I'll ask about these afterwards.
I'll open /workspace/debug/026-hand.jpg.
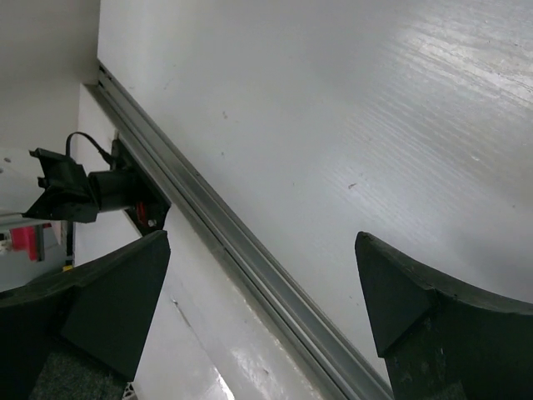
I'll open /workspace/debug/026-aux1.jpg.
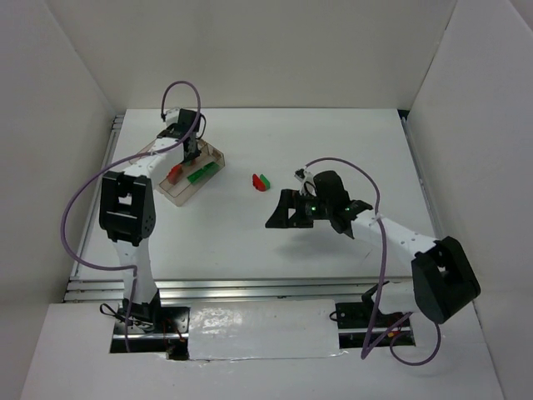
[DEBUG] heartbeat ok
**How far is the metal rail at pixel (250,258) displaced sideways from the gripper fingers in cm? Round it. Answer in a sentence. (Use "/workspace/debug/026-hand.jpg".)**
The left/right displacement of the metal rail at pixel (250,258) relative to the tool tip is 2 cm to the left.

